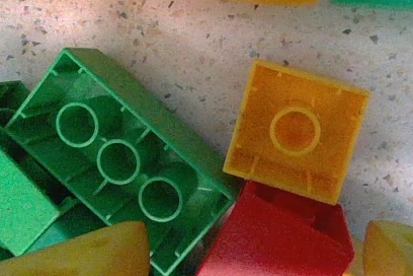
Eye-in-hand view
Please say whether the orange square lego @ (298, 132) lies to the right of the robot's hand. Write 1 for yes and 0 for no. 1
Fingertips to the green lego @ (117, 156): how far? About 4.8 centimeters.
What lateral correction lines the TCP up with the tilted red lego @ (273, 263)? 0.5 centimeters to the right.
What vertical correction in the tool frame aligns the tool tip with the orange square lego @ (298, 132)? 1.5 centimeters up.
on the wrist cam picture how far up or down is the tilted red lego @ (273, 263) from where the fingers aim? 1.0 centimeters down.
